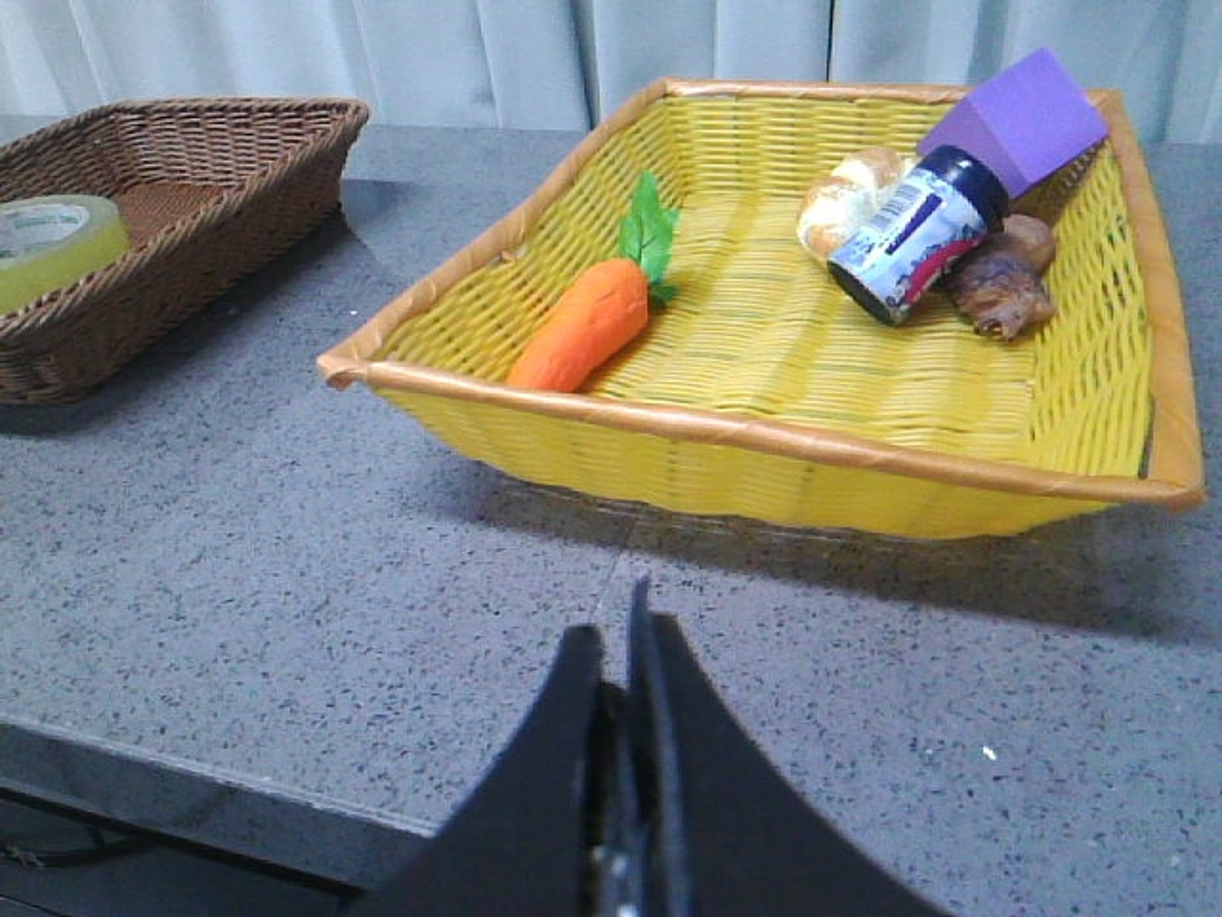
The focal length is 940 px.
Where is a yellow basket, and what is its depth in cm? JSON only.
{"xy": [766, 402], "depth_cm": 42.6}
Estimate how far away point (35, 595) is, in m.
0.369
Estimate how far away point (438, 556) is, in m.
0.370
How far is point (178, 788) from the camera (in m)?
0.304
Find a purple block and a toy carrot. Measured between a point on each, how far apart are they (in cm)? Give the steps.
Purple block: pixel (1024, 123), depth ≈ 49.3 cm
Toy carrot: pixel (600, 314), depth ≈ 44.3 cm
Gap in the image plane ≈ 24.4 cm
Depth gap = 49.3 − 44.3 = 5.0 cm
Distance = √(gap in the image plane² + depth gap²) = √(24.4² + 5.0²) = 24.9 cm
